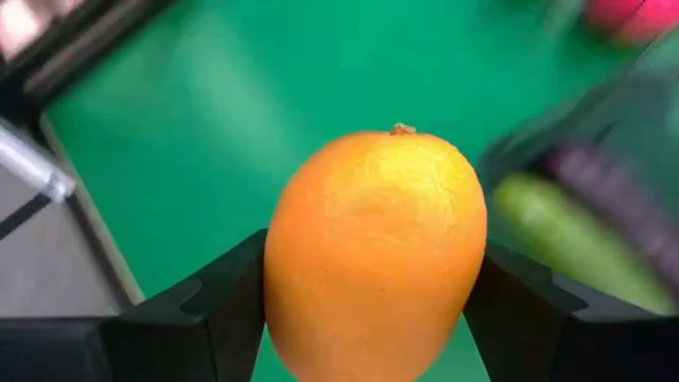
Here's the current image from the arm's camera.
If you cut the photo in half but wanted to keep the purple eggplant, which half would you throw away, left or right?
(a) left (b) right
(a)
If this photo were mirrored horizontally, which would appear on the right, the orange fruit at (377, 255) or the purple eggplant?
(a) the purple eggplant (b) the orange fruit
(b)
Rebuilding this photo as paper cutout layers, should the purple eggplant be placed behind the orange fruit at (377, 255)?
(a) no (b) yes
(b)
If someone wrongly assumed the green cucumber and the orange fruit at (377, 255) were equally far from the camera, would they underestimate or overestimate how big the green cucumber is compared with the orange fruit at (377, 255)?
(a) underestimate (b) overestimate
(a)
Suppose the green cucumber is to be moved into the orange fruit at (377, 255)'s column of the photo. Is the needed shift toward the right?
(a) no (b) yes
(a)
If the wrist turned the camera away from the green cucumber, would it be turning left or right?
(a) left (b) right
(a)
